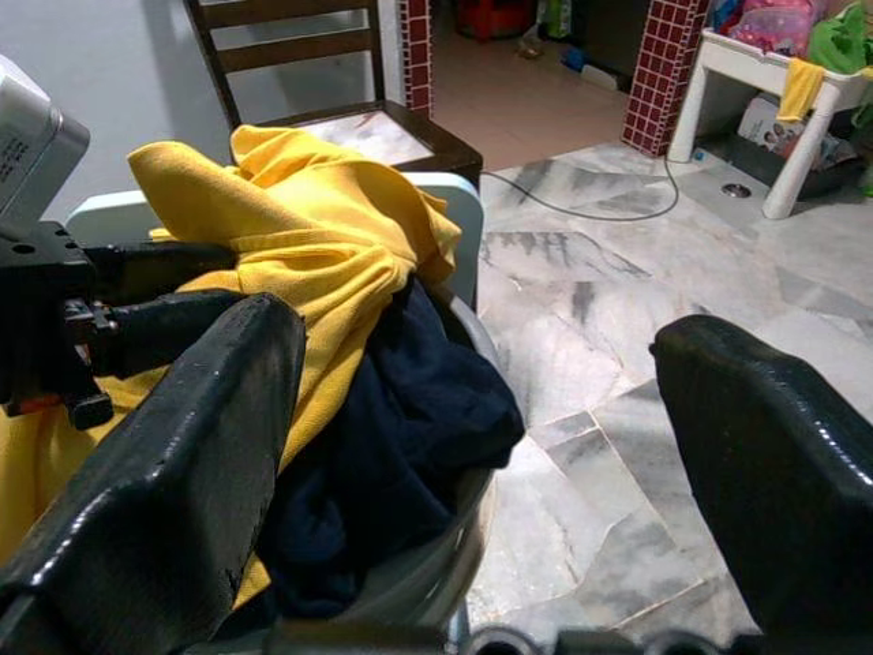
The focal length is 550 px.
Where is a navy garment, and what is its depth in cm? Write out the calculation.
Location: (428, 412)
Edge pixels: (322, 433), (453, 516)
Size in the image = sqrt((453 - 322)**2 + (516 - 433)**2) = 155 px
Physical size ~ 7.8 cm
Distance = focal length * physical size / size in the image = 550 * 7.8 / 155 = 27.7 cm
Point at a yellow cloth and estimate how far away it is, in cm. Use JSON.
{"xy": [805, 75], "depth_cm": 130.9}
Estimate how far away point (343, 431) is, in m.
0.26
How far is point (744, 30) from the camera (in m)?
1.43
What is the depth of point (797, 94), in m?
1.33
